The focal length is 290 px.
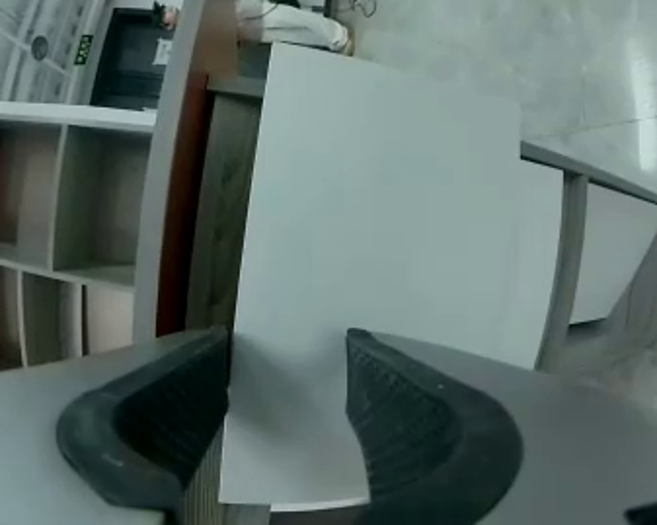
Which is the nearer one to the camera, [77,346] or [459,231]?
[459,231]

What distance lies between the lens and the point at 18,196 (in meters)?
0.412

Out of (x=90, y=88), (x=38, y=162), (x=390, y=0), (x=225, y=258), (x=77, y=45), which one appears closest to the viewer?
(x=225, y=258)

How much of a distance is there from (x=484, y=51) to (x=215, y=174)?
1038 mm

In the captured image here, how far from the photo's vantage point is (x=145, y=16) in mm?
2202

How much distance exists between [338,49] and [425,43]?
1.271m

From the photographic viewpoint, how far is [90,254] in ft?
1.577

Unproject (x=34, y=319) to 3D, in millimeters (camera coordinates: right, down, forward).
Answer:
(-520, 141, 395)

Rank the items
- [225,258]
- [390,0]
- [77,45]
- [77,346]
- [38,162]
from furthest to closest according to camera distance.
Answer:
[77,45], [390,0], [77,346], [38,162], [225,258]

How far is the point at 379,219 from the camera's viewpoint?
0.364 feet

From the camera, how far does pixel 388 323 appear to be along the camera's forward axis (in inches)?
4.75

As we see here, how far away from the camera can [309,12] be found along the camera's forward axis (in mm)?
1769

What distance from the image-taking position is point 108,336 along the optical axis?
53.3cm

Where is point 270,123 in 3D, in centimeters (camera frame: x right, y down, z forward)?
(-2.1, -5.0, 9.7)

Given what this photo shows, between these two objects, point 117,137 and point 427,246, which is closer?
point 427,246

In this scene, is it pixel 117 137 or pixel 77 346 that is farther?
pixel 77 346

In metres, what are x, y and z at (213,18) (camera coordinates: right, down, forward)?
(-0.061, -0.131, 0.116)

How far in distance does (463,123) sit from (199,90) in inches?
5.08

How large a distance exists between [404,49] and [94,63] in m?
3.342

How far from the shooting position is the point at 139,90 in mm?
2512

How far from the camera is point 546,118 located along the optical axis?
1.957 ft

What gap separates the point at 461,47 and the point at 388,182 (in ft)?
3.754

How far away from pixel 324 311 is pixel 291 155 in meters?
0.060
